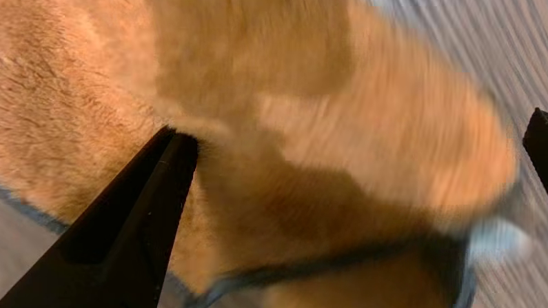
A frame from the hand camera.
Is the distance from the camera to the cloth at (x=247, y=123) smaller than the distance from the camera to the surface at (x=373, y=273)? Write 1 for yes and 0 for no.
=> 1
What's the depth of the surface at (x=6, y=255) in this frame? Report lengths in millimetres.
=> 148 mm
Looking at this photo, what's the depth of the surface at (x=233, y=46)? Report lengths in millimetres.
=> 119 mm
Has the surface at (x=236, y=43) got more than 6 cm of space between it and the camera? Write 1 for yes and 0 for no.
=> 1
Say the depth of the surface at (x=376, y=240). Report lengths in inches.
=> 5.4 in
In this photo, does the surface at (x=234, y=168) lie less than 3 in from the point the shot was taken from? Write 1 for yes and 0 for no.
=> 0
